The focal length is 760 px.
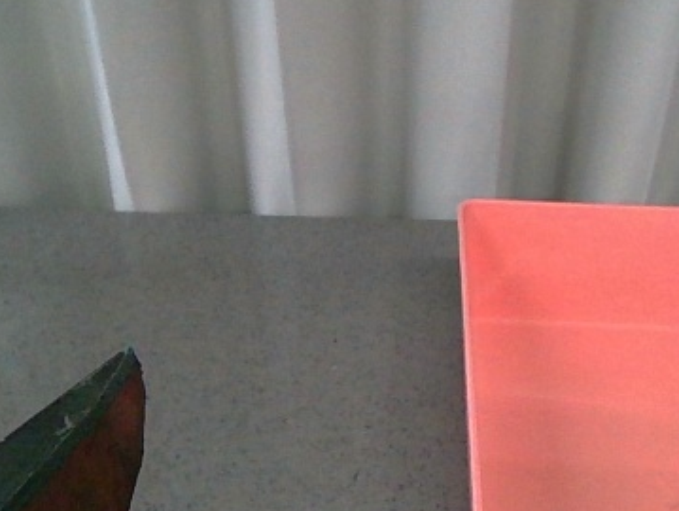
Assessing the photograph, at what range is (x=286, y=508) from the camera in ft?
1.491

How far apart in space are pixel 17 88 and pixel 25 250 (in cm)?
15.7

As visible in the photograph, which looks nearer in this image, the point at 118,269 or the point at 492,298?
the point at 492,298

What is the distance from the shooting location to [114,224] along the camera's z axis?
2.430 ft

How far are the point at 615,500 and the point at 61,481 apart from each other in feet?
1.405

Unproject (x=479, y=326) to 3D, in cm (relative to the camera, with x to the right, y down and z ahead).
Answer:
(10.9, 5.5, 58.6)

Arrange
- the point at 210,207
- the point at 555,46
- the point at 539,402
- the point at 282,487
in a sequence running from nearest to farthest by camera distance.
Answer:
the point at 282,487 < the point at 539,402 < the point at 555,46 < the point at 210,207

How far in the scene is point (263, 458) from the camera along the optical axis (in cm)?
48.6

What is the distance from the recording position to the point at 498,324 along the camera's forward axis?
58.8 centimetres

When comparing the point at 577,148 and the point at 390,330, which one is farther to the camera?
the point at 577,148

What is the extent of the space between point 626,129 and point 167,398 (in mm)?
452

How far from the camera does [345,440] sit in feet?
1.629

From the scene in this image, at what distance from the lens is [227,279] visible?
65.7cm

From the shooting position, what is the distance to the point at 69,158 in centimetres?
77.6

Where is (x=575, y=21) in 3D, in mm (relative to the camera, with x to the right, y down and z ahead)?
(208, -206, 639)

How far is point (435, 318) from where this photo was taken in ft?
1.975

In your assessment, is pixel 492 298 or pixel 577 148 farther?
pixel 577 148

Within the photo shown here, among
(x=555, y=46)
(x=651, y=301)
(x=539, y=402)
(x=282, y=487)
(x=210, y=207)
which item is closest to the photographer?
(x=282, y=487)

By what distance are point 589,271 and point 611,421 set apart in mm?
121

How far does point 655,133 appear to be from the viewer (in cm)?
65.2

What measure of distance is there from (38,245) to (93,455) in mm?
673

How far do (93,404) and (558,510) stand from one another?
0.408 meters

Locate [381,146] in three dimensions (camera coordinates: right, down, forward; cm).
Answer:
(4.1, -10.6, 72.9)
